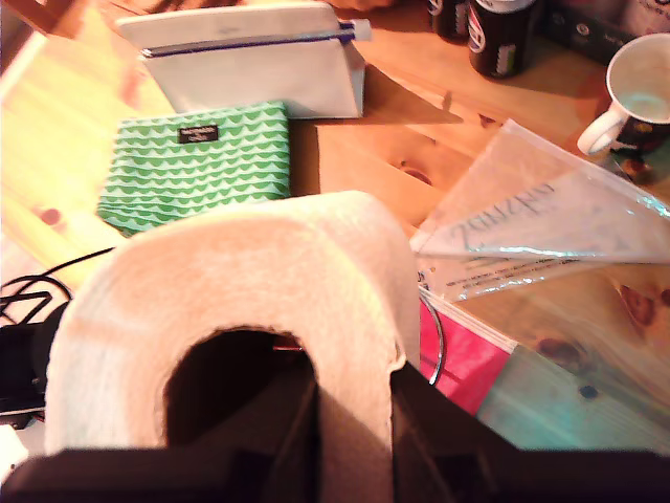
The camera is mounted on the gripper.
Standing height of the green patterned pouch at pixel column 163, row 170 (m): 0.05
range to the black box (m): 0.46
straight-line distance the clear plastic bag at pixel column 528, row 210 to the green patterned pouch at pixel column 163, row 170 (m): 0.40
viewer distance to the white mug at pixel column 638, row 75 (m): 0.43
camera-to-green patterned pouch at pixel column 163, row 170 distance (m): 0.55
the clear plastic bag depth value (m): 0.47
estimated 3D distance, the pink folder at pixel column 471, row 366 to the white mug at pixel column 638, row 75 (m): 0.30
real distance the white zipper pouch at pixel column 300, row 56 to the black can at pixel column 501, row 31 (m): 0.19
